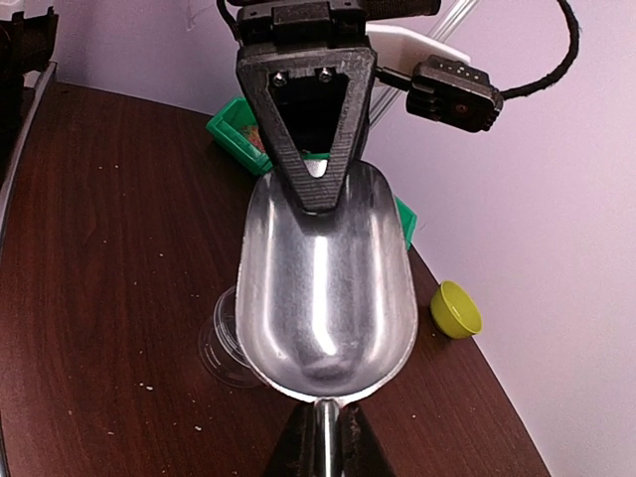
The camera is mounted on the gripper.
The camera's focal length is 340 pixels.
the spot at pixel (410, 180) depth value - 762 millimetres
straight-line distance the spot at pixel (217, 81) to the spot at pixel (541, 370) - 838 millimetres
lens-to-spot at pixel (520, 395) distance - 529 millimetres
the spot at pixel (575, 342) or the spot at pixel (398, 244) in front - the spot at pixel (398, 244)
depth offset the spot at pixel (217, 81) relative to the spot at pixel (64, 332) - 392 millimetres
